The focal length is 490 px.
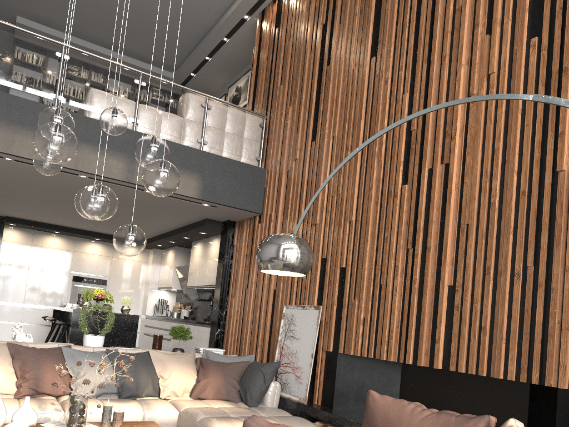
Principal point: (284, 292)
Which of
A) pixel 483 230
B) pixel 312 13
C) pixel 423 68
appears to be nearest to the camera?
pixel 483 230

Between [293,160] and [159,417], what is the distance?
10.9 ft

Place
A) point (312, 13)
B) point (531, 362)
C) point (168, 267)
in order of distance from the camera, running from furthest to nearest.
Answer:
point (168, 267), point (312, 13), point (531, 362)

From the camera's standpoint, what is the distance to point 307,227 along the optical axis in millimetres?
5430

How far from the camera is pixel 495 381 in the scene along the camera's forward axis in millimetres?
3765

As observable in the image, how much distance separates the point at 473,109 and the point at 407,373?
2320 millimetres

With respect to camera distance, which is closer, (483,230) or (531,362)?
(531,362)

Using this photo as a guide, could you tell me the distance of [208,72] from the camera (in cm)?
902

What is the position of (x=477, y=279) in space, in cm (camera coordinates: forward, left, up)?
(346, -137, 9)

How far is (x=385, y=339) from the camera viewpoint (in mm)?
4163

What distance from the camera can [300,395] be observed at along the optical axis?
4975 mm

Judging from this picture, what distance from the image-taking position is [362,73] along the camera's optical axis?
492 cm

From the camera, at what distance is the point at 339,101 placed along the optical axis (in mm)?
5196

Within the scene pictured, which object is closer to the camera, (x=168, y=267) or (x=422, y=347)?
(x=422, y=347)

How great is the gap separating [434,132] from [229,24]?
4957mm

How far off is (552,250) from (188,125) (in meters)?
4.44

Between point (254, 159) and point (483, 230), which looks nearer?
point (483, 230)

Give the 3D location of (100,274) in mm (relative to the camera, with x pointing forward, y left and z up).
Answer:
(9843, 3728, 360)

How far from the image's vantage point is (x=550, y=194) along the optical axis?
308cm

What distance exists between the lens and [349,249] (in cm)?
474

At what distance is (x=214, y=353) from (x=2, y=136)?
3080 mm

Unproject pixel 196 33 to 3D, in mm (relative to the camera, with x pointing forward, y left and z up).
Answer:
(8183, 1472, 4366)

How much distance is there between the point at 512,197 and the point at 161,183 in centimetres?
233
